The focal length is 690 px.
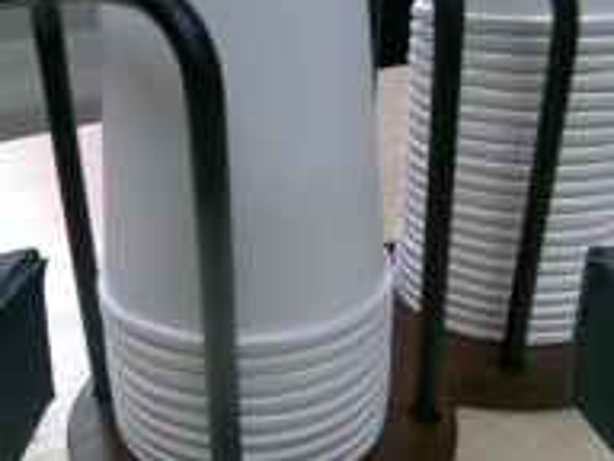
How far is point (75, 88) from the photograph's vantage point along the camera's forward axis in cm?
168.9

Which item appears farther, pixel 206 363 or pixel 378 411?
pixel 378 411

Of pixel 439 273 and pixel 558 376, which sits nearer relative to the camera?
pixel 439 273

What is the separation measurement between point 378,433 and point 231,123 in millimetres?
96

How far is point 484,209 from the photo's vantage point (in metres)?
0.212

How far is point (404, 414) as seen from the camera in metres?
0.192

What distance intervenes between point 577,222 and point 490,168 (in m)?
0.029

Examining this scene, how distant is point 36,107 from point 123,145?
164.4 centimetres

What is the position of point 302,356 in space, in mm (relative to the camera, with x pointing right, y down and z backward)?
(-1, 28, -152)

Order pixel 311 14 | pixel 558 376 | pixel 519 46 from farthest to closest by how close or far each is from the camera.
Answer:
pixel 558 376, pixel 519 46, pixel 311 14

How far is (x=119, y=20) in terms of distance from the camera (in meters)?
0.138

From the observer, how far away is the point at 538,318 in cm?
21.8

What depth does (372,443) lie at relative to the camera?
17.8cm

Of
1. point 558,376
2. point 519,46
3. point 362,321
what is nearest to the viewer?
point 362,321

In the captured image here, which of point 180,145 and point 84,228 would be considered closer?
point 180,145

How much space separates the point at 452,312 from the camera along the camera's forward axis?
229 mm

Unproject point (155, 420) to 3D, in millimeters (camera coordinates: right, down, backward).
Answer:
(-36, 45, -161)

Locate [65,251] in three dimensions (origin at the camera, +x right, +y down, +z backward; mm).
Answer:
(-114, 10, -319)

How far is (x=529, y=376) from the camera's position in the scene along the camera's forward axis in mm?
211

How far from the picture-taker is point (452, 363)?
0.216 metres

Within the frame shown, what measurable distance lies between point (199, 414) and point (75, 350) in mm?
104

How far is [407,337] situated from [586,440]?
5.9cm

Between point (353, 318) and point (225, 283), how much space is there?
0.131 ft
